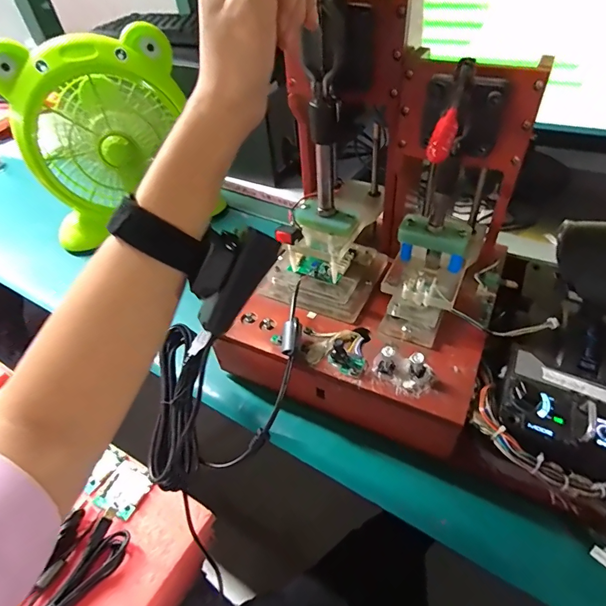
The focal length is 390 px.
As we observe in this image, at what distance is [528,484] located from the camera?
32.3cm

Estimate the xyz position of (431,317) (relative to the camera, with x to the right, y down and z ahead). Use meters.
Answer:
(0.120, 0.013, 0.353)

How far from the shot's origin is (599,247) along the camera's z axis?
1.113ft

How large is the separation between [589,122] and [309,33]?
527 mm

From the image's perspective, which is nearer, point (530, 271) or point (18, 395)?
point (18, 395)

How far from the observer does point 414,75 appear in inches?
11.95

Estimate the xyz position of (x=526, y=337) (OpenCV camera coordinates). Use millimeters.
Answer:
(211, 33, 355)

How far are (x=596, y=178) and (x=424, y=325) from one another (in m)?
0.56

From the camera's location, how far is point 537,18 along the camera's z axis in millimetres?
519

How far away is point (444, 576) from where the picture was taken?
2.450 feet

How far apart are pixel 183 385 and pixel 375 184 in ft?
0.93

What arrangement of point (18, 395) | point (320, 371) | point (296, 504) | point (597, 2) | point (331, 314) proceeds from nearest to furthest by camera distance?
1. point (18, 395)
2. point (320, 371)
3. point (331, 314)
4. point (597, 2)
5. point (296, 504)

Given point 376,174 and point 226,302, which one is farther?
point 376,174

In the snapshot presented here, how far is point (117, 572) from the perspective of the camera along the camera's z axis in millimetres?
464

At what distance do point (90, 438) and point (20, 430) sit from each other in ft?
0.11

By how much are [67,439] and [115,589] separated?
34.6 centimetres

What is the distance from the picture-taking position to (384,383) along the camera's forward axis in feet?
1.07

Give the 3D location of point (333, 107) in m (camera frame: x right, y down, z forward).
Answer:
(0.026, -0.159, 0.316)

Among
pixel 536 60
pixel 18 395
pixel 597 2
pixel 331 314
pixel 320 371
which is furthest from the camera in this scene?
pixel 536 60

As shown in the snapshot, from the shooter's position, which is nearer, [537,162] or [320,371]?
[320,371]

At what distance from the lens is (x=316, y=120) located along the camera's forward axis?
322mm

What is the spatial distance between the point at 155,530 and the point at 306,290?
0.36 meters

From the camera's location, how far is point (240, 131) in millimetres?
228
